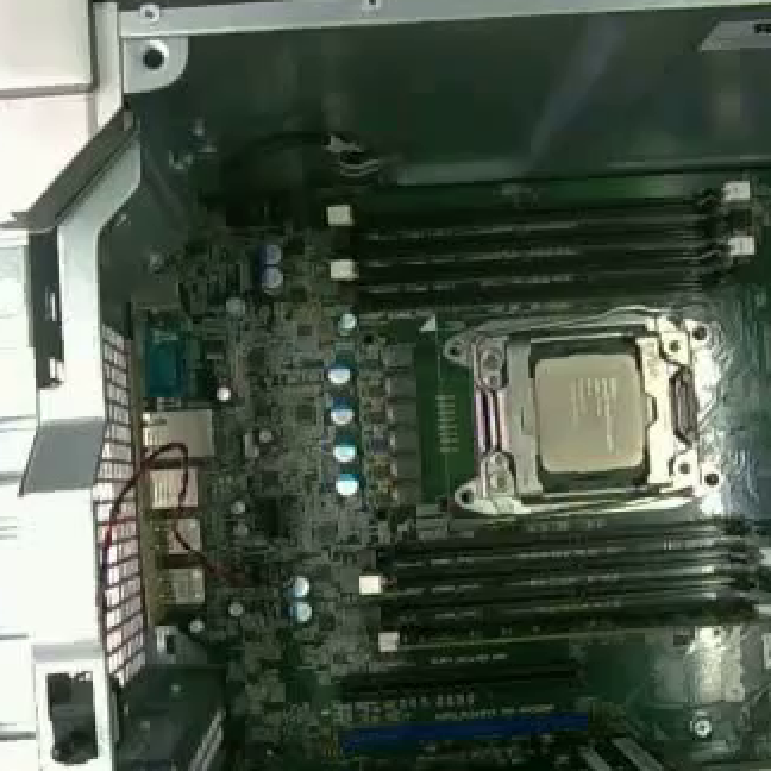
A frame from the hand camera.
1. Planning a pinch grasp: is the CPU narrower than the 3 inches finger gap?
yes
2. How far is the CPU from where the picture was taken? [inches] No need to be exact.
14
